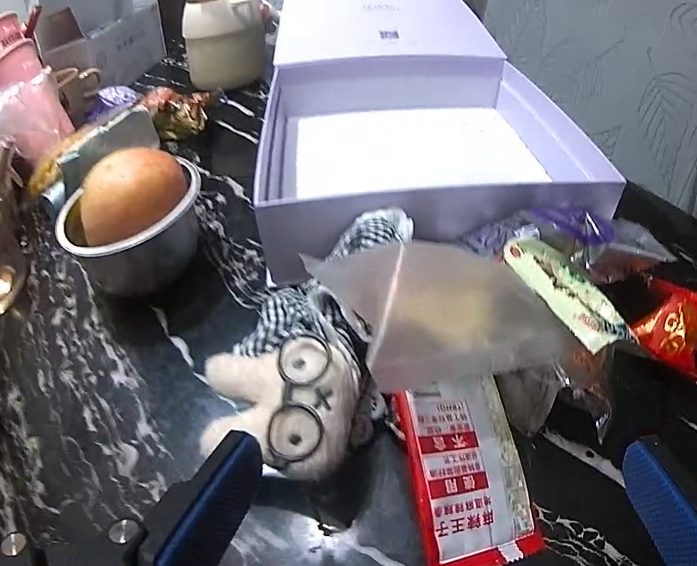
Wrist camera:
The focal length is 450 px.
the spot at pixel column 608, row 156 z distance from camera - 52.3 centimeters
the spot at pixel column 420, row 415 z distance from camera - 16.2 centimeters
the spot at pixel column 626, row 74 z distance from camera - 47.9 centimeters
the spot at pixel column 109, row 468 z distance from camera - 19.2 centimeters
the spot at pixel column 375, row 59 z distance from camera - 37.9 centimeters
